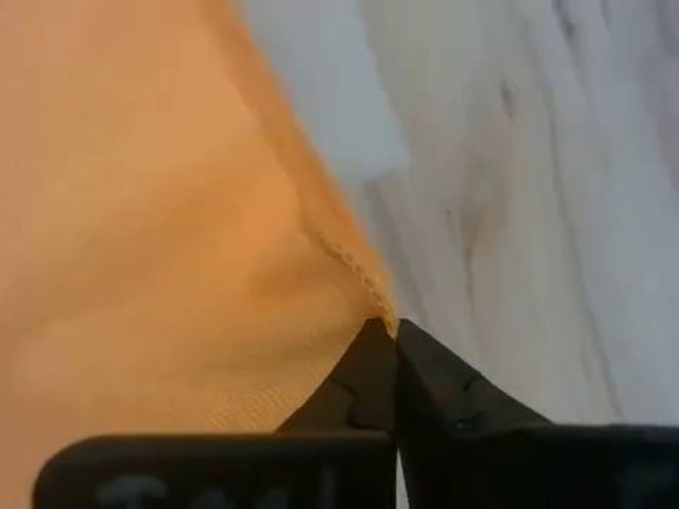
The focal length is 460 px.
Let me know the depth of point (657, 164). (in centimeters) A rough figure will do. approx. 19 cm
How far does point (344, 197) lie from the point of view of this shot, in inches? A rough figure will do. approx. 6 in
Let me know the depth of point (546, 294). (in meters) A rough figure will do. approx. 0.18 m
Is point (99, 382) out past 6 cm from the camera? yes
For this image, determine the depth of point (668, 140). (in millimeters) approx. 193 mm
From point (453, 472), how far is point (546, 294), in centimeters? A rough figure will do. approx. 14 cm
